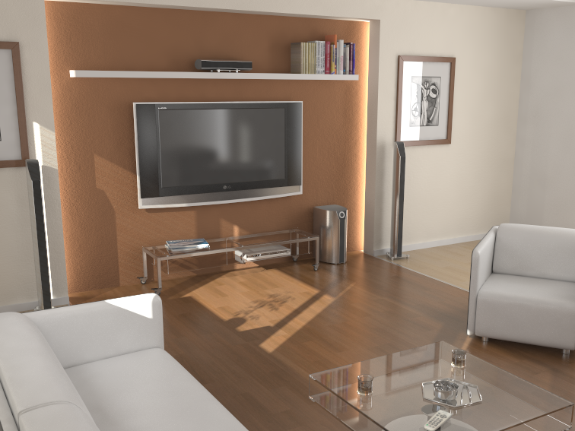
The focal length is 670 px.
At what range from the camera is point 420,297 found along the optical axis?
5.53 metres

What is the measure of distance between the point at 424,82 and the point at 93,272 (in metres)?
3.67

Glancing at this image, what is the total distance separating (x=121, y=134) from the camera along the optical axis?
567cm

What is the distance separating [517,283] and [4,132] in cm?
382

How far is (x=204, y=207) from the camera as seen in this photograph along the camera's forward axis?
615cm

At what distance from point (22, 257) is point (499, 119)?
5073 mm

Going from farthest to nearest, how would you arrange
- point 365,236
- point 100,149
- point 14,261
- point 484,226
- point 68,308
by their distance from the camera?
point 484,226, point 365,236, point 100,149, point 14,261, point 68,308

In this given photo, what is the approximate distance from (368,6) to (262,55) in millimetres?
1109

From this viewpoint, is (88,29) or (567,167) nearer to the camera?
(88,29)

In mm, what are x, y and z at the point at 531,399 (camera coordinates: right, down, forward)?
(1144, 864, 3085)

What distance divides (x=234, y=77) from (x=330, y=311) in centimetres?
218

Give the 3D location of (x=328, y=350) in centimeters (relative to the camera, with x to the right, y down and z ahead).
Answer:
(27, 90, 444)

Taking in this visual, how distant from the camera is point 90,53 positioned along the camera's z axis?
544 centimetres

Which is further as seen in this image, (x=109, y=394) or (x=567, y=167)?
(x=567, y=167)

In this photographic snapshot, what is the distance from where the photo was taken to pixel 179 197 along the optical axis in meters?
5.92

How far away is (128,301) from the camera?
345 cm

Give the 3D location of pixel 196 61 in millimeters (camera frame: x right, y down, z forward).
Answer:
(-766, -1298, 5816)

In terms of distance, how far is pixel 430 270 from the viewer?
6.31 meters

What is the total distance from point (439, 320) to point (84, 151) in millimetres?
3110

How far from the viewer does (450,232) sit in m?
7.35

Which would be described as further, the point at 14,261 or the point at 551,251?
the point at 14,261

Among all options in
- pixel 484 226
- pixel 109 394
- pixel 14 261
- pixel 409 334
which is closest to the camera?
pixel 109 394

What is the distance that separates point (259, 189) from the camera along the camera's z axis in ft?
20.7
